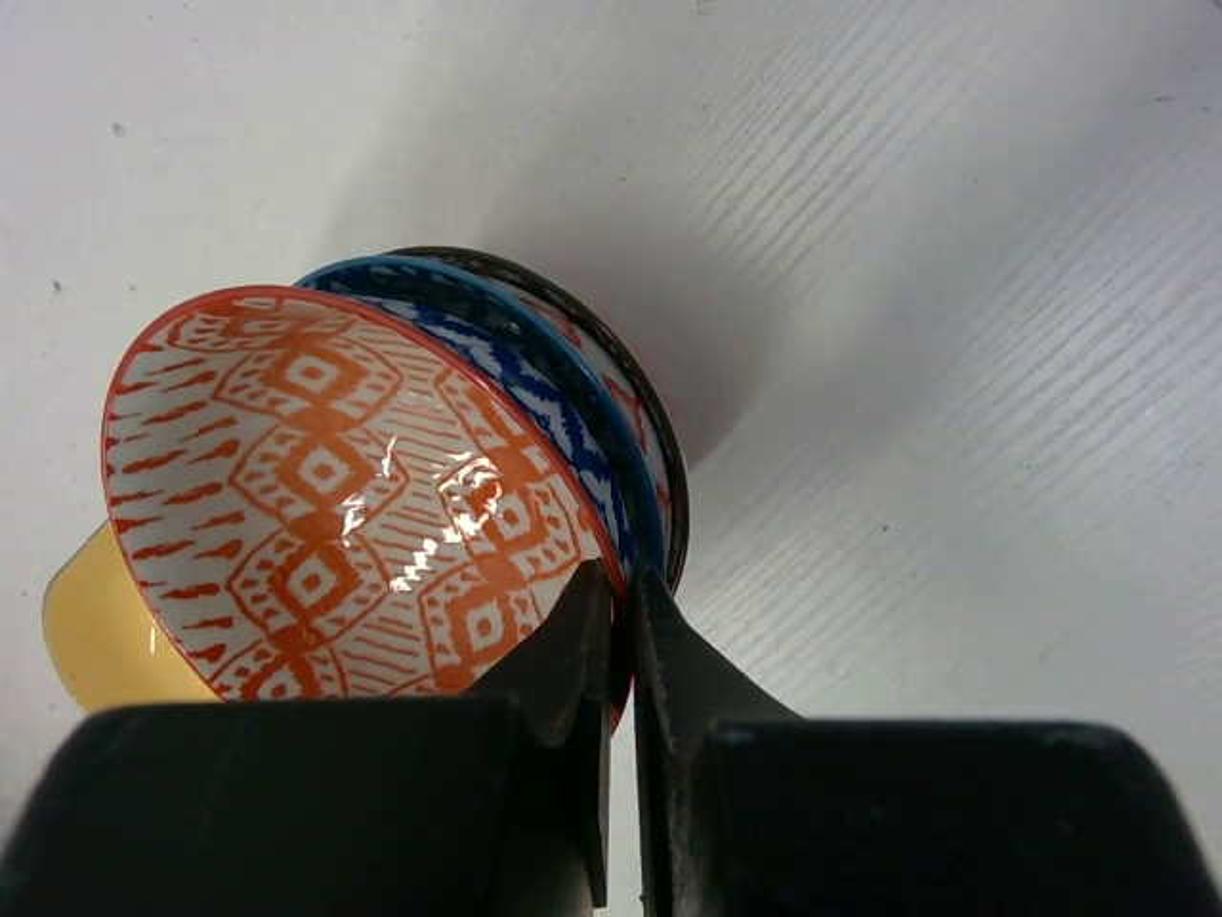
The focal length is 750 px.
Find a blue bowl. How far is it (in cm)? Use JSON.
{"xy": [455, 306], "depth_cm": 14.1}
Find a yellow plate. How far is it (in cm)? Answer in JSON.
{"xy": [111, 654], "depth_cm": 30.0}
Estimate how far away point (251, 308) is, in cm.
13.9
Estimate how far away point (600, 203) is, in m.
0.207
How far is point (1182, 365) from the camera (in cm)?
17.4
